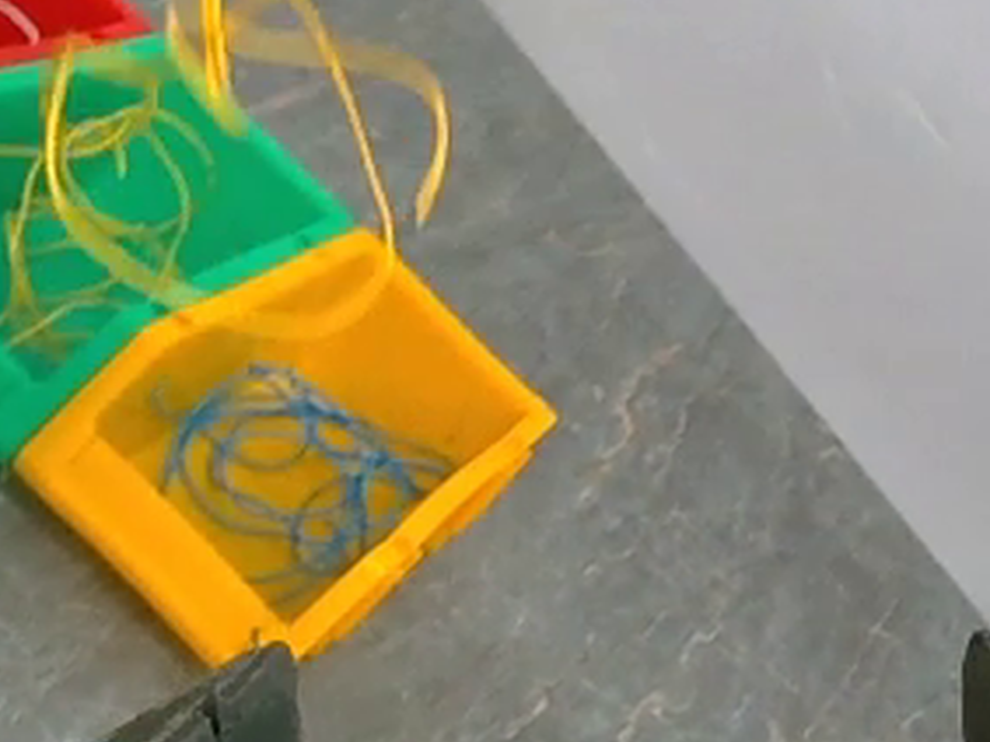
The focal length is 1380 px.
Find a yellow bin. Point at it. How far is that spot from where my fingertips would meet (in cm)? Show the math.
Where the fingertips would meet: at (626, 684), depth ≈ 14.9 cm
Yellow bin: at (404, 369), depth ≈ 60.1 cm
Ahead = object depth − fingertip depth = 60.1 − 14.9 = 45.2 cm
Right of the fingertips ≈ -10.4 cm
Down from the fingertips ≈ -7.8 cm
Total distance = √(ahead² + right² + down²) = √(45.2² + (-10.4)² + (-7.8)²) = 47.0 cm
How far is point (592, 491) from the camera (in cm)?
70.7
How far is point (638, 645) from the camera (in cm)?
65.6
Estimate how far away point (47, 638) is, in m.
0.476
